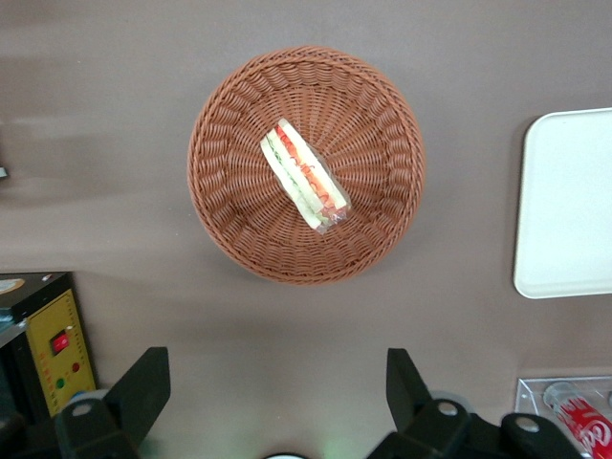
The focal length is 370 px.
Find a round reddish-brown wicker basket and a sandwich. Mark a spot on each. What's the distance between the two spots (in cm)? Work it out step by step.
Round reddish-brown wicker basket: at (219, 205), depth ≈ 49.4 cm
Sandwich: at (306, 175), depth ≈ 41.4 cm
Gap across the image ≈ 11.9 cm
Depth gap = 49.4 − 41.4 = 8.0 cm
Straight-line distance = √(gap across the image² + depth gap²) = √(11.9² + 8.0²) = 14.3 cm
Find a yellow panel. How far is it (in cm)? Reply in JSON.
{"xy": [53, 349], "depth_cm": 50.5}
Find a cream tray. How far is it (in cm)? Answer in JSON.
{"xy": [568, 201], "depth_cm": 51.4}
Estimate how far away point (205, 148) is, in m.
0.46
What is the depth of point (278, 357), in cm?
59.7
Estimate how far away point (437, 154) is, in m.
0.50
